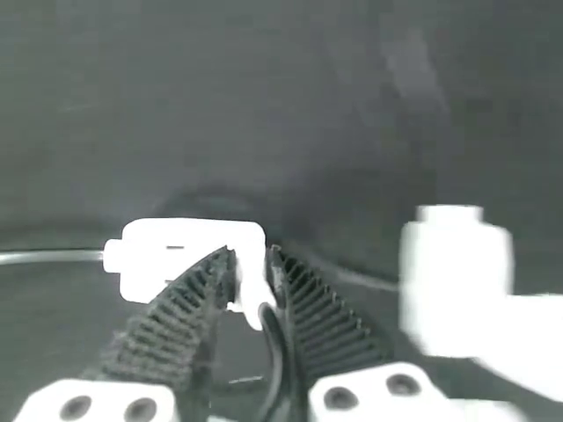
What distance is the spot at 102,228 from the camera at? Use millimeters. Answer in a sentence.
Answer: From the viewpoint of this photo, the spot at 102,228 is 161 mm away.
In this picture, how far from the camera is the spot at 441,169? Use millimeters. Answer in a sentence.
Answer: The distance between the lens and the spot at 441,169 is 166 mm.
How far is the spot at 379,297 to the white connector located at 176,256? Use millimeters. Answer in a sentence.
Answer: The straight-line distance between the spot at 379,297 and the white connector located at 176,256 is 89 mm.
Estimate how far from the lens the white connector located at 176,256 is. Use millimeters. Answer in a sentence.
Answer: The estimated depth of the white connector located at 176,256 from the camera is 145 mm.
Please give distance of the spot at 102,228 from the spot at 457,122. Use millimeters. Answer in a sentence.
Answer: The straight-line distance between the spot at 102,228 and the spot at 457,122 is 150 mm.
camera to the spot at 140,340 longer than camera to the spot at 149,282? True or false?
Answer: false
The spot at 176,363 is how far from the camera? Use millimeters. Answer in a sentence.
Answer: The distance between the lens and the spot at 176,363 is 85 mm.
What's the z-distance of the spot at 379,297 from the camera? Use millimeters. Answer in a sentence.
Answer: The photo places the spot at 379,297 at a depth of 175 mm.
